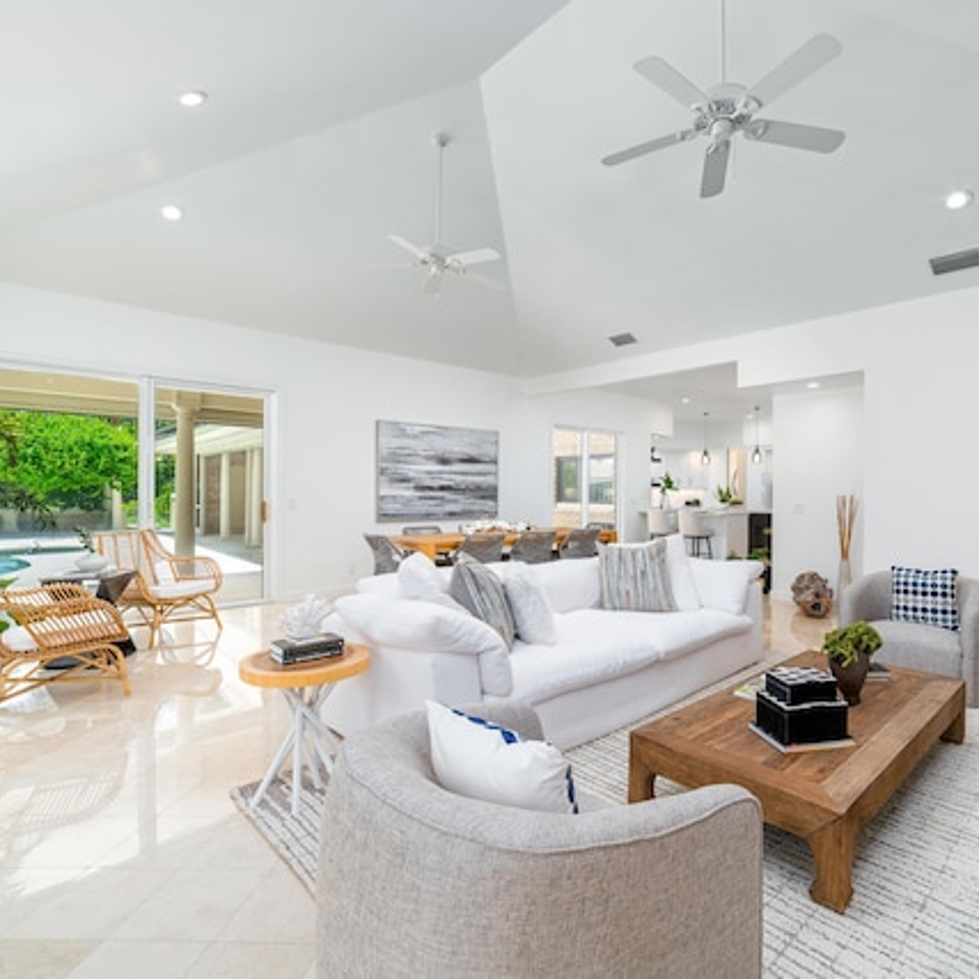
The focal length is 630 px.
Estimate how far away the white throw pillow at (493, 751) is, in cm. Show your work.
Edge pixels: (428, 744), (576, 793)
True span: about 30.6 cm
Apparent span = sqrt((576 - 428)^2 + (793 - 744)^2) = 156 px
Depth = focal length * true span / apparent span = 630 * 30.6 / 156 = 123.6 cm
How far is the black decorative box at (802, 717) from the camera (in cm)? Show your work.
Edge pixels: (752, 723), (851, 736)
True span: about 35.2 cm
Apparent span = sqrt((851 - 752)^2 + (736 - 723)^2) = 100 px
Depth = focal length * true span / apparent span = 630 * 35.2 / 100 = 221.8 cm
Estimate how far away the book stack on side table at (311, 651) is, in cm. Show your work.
Edge pixels: (268, 654), (345, 644)
True span: about 30.9 cm
Apparent span = sqrt((345 - 268)^2 + (654 - 644)^2) = 78 px
Depth = focal length * true span / apparent span = 630 * 30.9 / 78 = 249.6 cm
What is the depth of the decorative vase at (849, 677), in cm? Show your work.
Edge pixels: (854, 658), (854, 706)
True span: about 20.0 cm
Apparent span = 706 - 658 = 48 px
Depth = focal length * true span / apparent span = 630 * 20.0 / 48 = 262.5 cm
